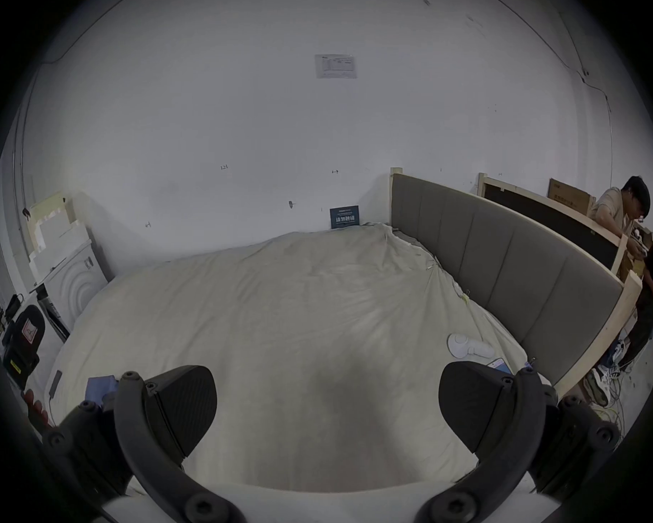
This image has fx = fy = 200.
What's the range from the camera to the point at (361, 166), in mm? approx. 1100 millimetres
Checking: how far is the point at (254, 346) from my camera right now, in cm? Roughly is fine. approx. 51 centimetres
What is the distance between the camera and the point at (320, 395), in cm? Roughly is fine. approx. 38 centimetres
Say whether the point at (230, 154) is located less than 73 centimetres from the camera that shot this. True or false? false
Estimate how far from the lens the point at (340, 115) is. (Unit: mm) approx. 936 millimetres
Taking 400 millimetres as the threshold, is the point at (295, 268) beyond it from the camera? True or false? true
